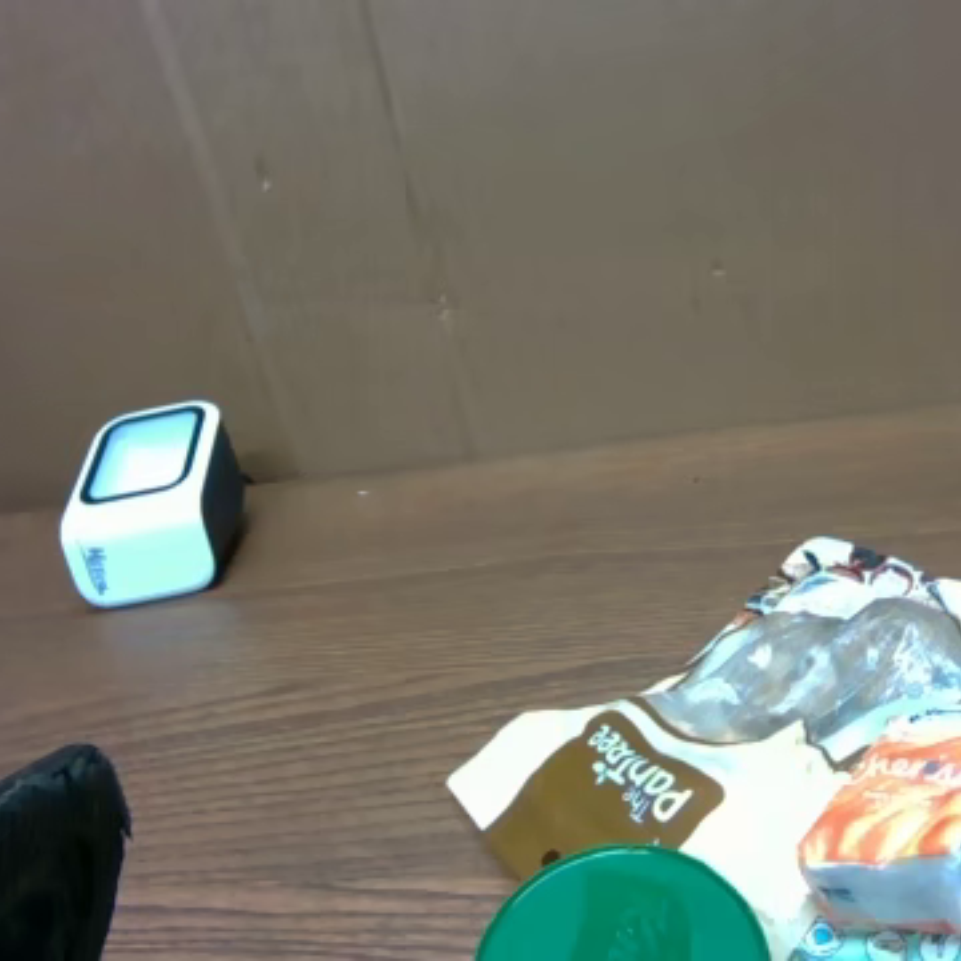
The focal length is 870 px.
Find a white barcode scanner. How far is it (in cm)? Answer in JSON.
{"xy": [153, 516], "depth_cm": 52.4}
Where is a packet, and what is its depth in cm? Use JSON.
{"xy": [698, 770], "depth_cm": 29.2}
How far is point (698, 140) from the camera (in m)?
0.54
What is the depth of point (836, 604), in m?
0.37
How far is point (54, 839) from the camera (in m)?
0.08
